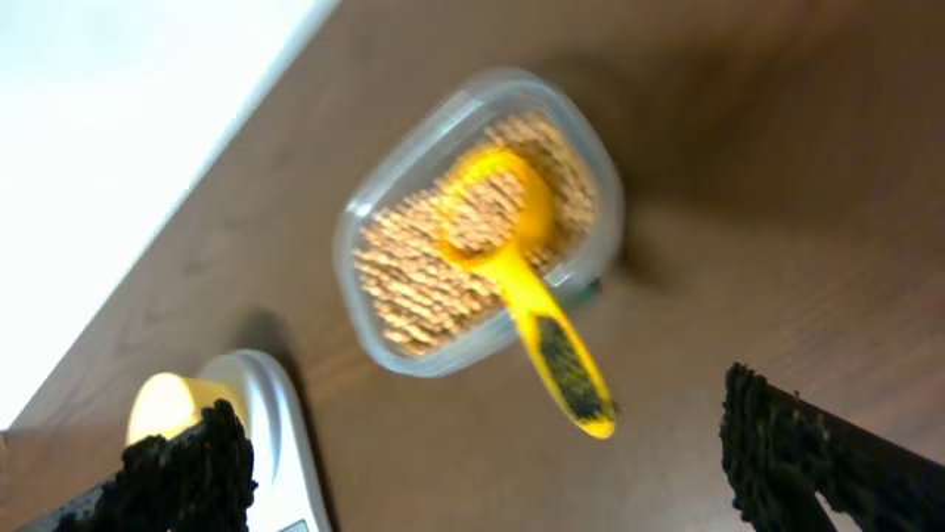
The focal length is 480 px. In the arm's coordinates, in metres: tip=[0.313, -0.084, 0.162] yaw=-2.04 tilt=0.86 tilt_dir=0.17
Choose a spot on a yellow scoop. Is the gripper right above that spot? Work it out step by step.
Yellow scoop: at (563, 361)
Where the gripper would land: (618, 411)
Offset right in the picture ~ -0.022 m
Offset up in the picture ~ 0.017 m
Picture right, in the arm's axes = (cos(yaw), sin(yaw)) = (cos(-2.04), sin(-2.04)) = (-0.452, -0.892)
Picture up, in the arm's axes = (-sin(yaw), cos(yaw)) = (0.892, -0.452)
Move = offset right * picture right + offset up * picture up = -0.022 * (-0.452, -0.892) + 0.017 * (0.892, -0.452) = (0.025, 0.012) m
Target = tip + move = (0.313, -0.084) + (0.025, 0.012) = (0.338, -0.072) m
Length of the move = sqrt(0.025**2 + 0.012**2) = 0.028 m
Lined up (within 0.02 m)? 0.028 >= 0.02, so no
